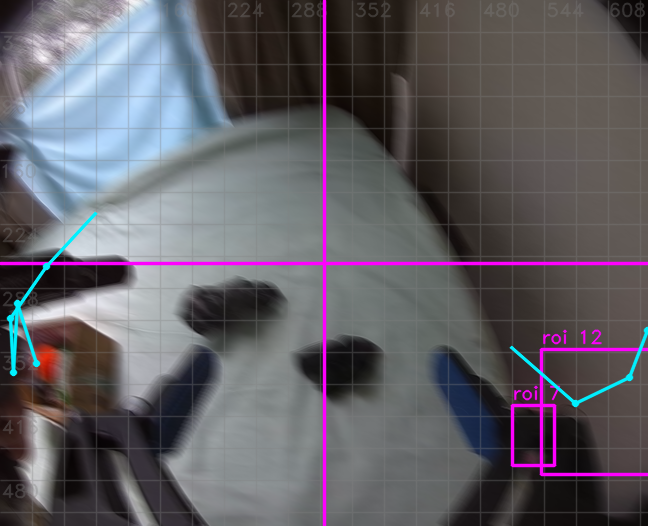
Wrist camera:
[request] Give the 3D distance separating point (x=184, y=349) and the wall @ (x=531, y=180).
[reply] Approx. 58.4 centimetres
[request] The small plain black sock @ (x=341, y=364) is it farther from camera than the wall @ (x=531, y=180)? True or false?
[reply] False
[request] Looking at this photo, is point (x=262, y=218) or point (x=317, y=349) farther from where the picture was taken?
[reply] Point (x=262, y=218)
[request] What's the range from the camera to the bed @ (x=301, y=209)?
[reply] Approx. 41.8 centimetres
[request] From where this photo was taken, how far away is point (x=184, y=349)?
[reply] Approx. 30.5 centimetres
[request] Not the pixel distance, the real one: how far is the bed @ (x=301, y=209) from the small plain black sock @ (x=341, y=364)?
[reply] Approx. 26.1 centimetres
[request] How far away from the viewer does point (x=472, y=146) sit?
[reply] Approx. 41.9 centimetres
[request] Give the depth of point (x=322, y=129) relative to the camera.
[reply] Approx. 53.6 centimetres
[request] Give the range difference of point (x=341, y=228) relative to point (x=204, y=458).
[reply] Approx. 16.9 centimetres
